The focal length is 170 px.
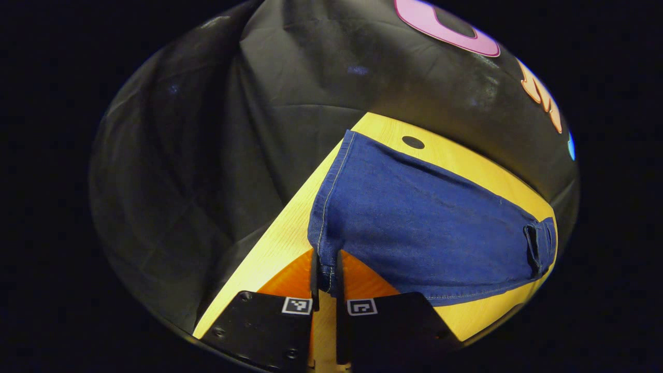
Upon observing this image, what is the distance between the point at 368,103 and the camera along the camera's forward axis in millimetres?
338

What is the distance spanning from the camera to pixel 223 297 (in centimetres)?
10.0

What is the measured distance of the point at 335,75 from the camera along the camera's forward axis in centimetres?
29.3

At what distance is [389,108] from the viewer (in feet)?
1.123

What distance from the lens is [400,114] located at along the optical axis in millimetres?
349

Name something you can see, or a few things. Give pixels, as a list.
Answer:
- tabletop (279, 243)
- jeans (424, 227)

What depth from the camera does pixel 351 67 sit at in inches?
10.85

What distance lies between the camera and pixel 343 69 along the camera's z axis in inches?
11.09
